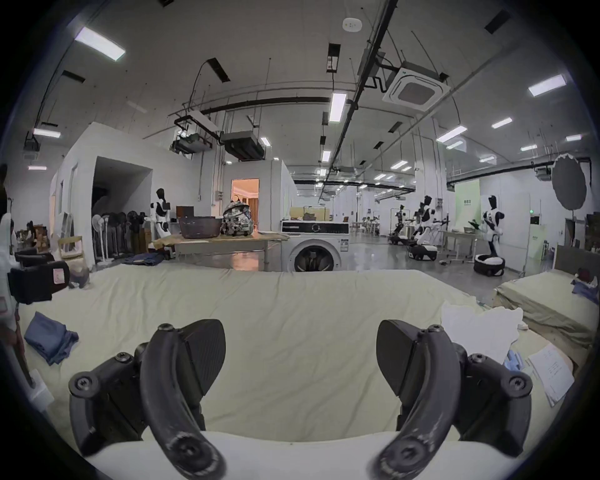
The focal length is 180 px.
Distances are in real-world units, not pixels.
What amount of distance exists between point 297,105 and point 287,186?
3413 millimetres

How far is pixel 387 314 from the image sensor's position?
1.637ft

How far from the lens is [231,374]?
0.913 feet

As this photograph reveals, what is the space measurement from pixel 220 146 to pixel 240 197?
2.220 metres

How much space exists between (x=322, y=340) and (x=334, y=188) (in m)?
7.764

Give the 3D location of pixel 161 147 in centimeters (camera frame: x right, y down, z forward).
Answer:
(-423.9, -283.7, 385.0)

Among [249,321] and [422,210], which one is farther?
[422,210]

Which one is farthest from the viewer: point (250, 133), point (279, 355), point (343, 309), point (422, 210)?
point (250, 133)

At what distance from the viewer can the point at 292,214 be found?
771.3 centimetres

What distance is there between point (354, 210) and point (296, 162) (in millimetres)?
3632

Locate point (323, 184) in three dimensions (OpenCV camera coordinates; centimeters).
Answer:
(106.5, -245.5, 760.9)

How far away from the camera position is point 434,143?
491.4 cm

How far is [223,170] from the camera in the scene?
622.2 centimetres

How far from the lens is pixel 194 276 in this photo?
822 mm

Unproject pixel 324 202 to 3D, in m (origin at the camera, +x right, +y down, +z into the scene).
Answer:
(1.083, -1.684, 7.762)

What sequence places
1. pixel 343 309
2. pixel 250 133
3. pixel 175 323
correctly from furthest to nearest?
pixel 250 133, pixel 343 309, pixel 175 323

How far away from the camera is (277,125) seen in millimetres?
6328

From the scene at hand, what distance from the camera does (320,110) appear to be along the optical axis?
5602 mm

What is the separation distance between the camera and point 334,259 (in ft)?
4.990

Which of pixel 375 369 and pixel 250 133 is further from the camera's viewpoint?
pixel 250 133

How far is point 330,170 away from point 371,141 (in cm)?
258.3

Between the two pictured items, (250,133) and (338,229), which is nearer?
(338,229)

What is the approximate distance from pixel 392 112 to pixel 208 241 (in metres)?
7.509
